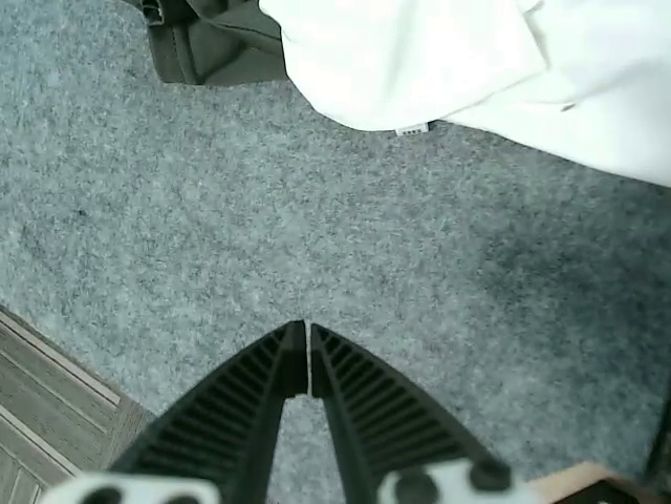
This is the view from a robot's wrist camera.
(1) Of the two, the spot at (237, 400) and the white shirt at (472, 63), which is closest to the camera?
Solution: It's the spot at (237, 400).
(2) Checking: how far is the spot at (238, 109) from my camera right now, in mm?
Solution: Roughly 228 millimetres.
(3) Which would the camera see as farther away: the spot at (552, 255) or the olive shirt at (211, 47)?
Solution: The olive shirt at (211, 47) is the more distant one.
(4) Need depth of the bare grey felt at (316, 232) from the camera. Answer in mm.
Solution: Its depth is about 215 millimetres.
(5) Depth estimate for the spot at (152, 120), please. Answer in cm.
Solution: Maybe 24.5 centimetres.
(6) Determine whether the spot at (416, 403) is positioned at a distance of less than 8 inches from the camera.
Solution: yes
